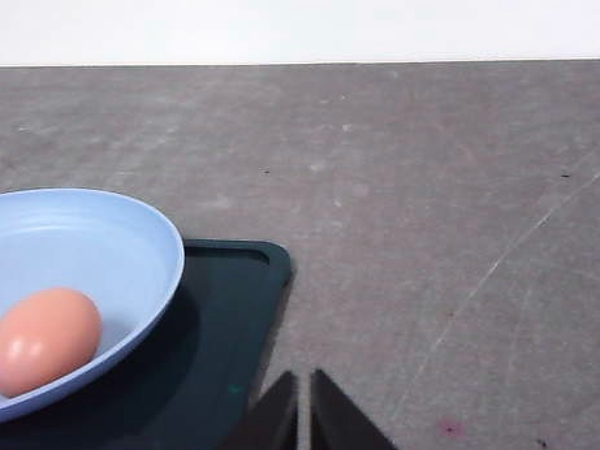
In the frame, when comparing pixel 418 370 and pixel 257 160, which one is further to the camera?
pixel 257 160

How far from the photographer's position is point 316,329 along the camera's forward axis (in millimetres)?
309

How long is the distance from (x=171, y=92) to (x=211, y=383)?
0.443 metres

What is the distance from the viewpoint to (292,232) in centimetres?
39.3

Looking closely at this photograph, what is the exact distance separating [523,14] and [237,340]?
0.531 metres

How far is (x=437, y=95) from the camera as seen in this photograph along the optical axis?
0.597 meters

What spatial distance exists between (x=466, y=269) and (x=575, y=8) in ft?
1.431

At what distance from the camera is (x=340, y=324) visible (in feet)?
1.022

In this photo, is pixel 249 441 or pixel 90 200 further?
pixel 90 200

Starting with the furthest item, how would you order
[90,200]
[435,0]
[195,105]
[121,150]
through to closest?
[435,0], [195,105], [121,150], [90,200]

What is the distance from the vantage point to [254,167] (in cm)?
48.1

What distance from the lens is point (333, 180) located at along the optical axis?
0.455m

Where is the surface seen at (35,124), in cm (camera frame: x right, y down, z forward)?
(-26.1, -9.9, 58.9)

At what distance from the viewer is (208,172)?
478mm

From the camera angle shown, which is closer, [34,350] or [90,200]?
[34,350]

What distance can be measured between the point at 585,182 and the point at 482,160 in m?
0.076

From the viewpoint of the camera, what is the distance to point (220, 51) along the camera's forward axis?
716 millimetres

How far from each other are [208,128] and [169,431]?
35.5cm

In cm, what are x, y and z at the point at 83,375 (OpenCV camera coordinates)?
(-9.1, 6.4, 24.8)

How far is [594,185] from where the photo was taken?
425 millimetres

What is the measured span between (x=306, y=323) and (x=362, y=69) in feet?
1.441

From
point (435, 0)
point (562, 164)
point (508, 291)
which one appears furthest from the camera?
point (435, 0)

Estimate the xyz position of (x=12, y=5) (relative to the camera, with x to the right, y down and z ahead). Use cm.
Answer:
(-34.5, -26.3, 72.2)
